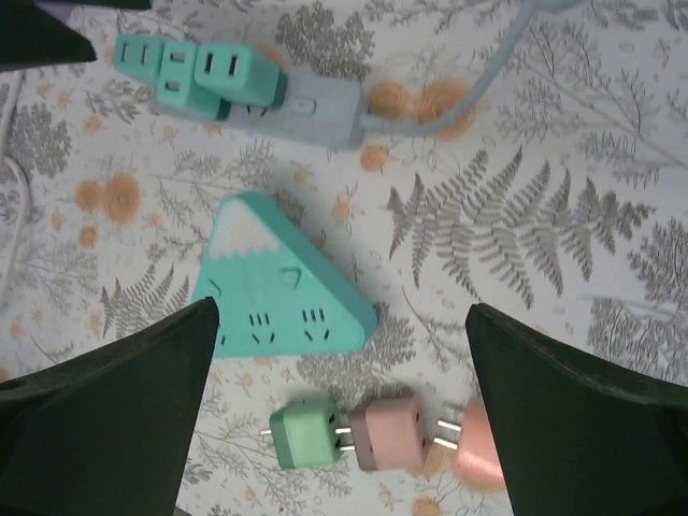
- From where this photo was taken, how far away is the dusty-pink plug at pixel x=476, y=459 in millimetres? Tell me briefly.
- 256 mm, roughly.
- Are the gripper fingertips closer than 70 mm to the power strip at pixel x=285, y=301? True or false?
- False
- can u tell if the dusty-pink plug at pixel x=476, y=459 is left or right of gripper
Tell me briefly.
- The answer is right.
